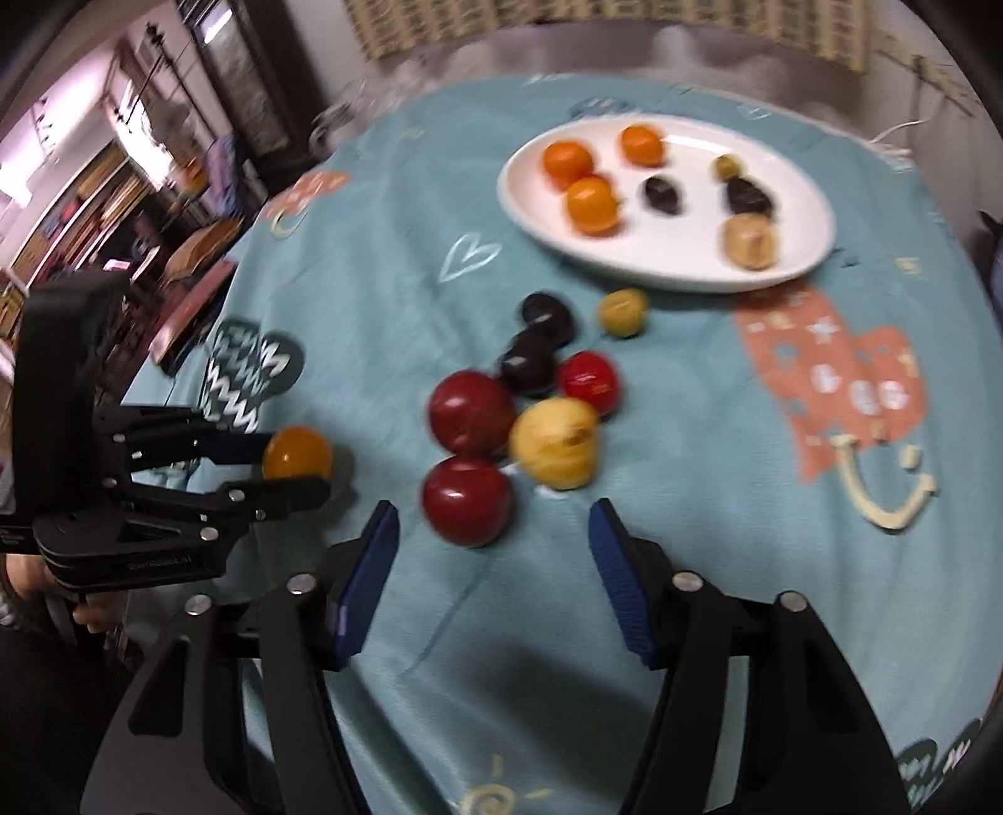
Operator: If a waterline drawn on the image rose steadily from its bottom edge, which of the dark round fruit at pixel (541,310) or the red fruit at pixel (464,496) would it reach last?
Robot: the dark round fruit
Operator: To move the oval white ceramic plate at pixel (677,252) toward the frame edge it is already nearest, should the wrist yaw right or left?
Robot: left
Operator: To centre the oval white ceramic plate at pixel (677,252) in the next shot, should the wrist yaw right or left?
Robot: right
